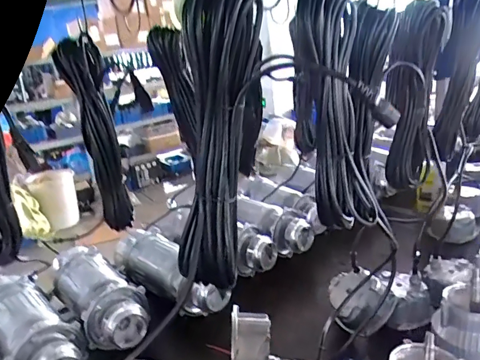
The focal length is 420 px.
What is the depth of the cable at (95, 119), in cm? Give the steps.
Endpoints: (69, 37), (131, 227)
Actual size ≈ 36.2 cm
Size in the image = √((131 − 69)² + (227 − 37)²) = 200 px
Depth = focal length × actual size / size in the image = 420 × 36.2 / 200 = 76.0 cm
